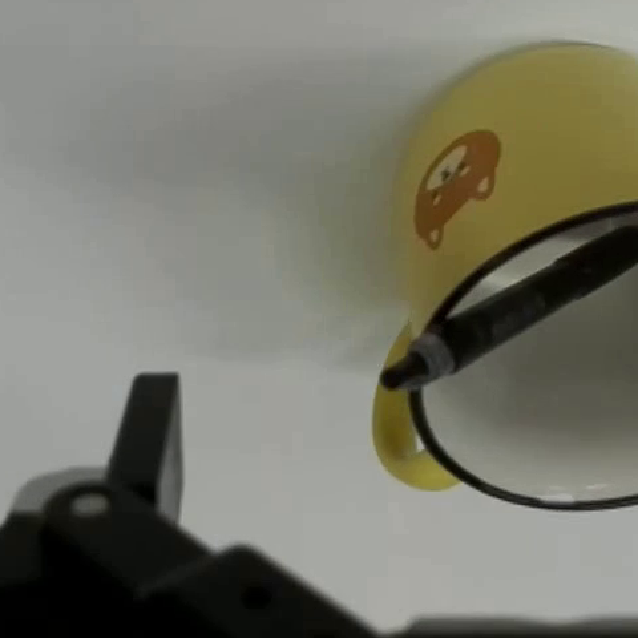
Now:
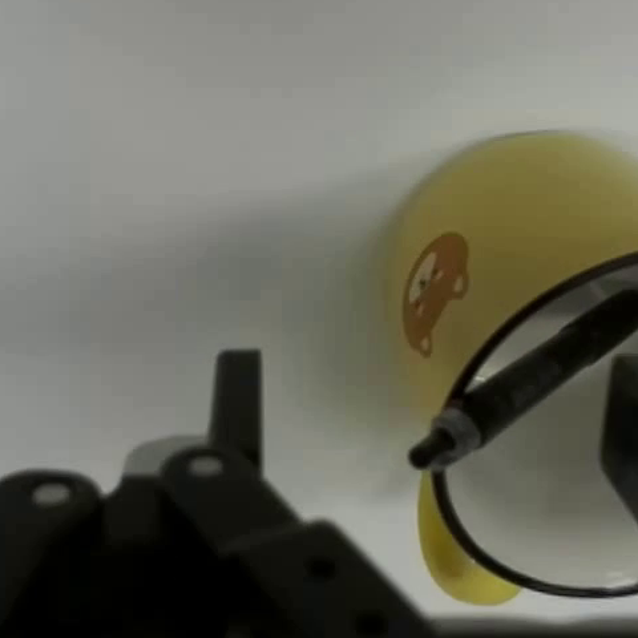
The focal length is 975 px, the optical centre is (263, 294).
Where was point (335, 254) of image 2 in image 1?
[359, 124]
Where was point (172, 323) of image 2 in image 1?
[180, 157]
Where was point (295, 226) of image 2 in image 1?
[327, 87]
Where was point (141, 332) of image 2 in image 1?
[147, 160]
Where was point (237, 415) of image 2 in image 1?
on the gripper
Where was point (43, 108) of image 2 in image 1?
out of view
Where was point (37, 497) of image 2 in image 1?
on the gripper
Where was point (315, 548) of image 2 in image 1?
on the gripper
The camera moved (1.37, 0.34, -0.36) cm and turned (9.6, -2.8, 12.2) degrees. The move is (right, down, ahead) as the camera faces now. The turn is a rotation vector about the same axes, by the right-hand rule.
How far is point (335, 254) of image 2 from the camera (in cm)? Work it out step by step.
Same point in image 1: (359, 124)
Lens distortion: small
With the camera's turn undone = (359, 124) rotated by (-9.6, 2.8, -12.2) degrees = (385, 266)
Parallax in x = 385 - 335 = 50 px
Pixels from centre = 385 - 263 = 122 px
Depth = (focal length * move right - pixels from centre * move ahead) / parallax = (975 * 1.37 - 122 * (-0.36)) / 50 = (1335.75 - (-43.92)) / 50 = 1379.67 / 50 = 27.6 cm
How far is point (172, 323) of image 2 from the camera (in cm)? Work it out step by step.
Same point in image 1: (180, 157)
Lens distortion: small
With the camera's turn undone = (180, 157) rotated by (-9.6, 2.8, -12.2) degrees = (219, 336)
Parallax in x = 219 - 172 = 47 px
Pixels from centre = 219 - 263 = -44 px
Depth = (focal length * move right - pixels from centre * move ahead) / parallax = (975 * 1.37 - (-44) * (-0.36)) / 47 = (1335.75 - 15.84) / 47 = 1319.91 / 47 = 28.1 cm
